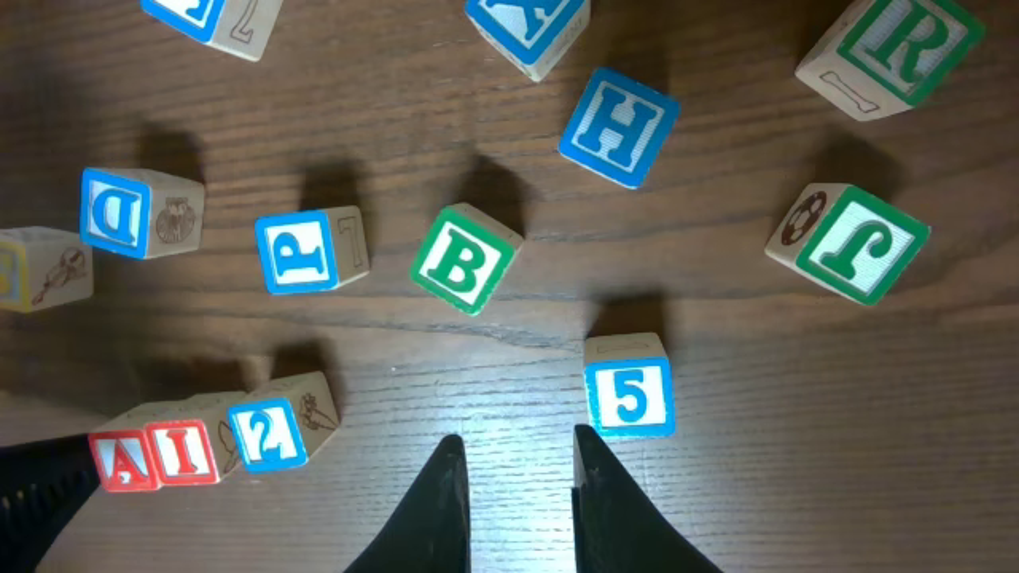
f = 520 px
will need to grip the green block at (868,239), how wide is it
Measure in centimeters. 3.0 centimeters.
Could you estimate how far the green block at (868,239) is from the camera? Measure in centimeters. 16.3 centimeters.
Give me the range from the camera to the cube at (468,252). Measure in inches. 7.2 inches.
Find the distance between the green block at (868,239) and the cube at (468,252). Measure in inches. 5.1 inches.
